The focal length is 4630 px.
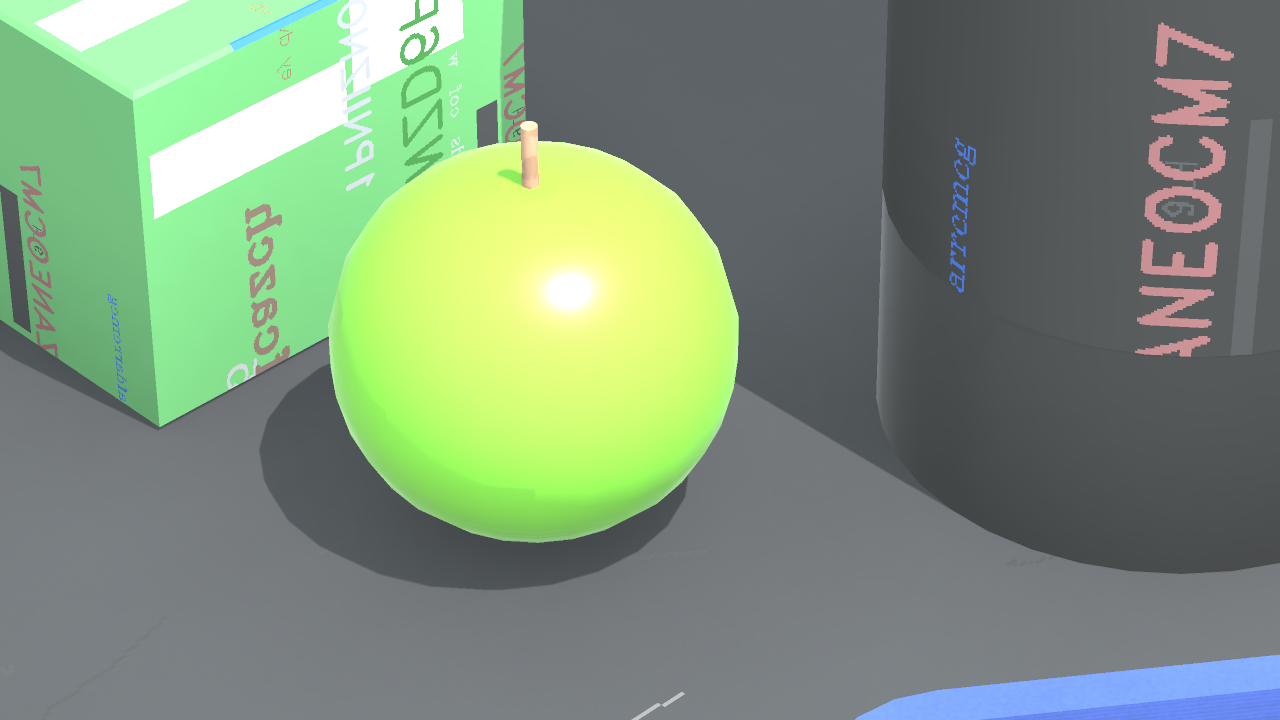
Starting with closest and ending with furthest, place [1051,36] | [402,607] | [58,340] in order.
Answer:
[1051,36], [402,607], [58,340]

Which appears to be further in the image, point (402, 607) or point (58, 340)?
point (58, 340)

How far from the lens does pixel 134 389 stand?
0.721m

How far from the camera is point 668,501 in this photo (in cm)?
70.6

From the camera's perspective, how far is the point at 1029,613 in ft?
2.243

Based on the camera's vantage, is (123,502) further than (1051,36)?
Yes

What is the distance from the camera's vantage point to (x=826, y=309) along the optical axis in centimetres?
74.7

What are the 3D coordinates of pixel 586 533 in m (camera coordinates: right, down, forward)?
(-0.008, 0.026, 0.687)

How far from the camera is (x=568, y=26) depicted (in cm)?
81.7

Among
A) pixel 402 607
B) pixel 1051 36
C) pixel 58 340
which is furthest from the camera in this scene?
pixel 58 340

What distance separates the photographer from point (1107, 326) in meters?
0.667

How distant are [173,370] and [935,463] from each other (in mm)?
119

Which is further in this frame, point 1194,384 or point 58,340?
point 58,340

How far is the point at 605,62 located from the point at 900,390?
0.124m

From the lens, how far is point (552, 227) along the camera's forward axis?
2.192 ft

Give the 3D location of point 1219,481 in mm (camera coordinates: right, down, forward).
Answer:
(85, 18, 681)

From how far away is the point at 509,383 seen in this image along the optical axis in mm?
662

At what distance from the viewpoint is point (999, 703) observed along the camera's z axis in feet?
1.932

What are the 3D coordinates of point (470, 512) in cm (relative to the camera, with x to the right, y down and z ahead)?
(-2.5, 2.2, 67.7)

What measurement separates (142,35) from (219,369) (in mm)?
58

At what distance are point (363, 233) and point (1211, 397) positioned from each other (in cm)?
12.7

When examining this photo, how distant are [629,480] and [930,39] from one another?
0.254ft
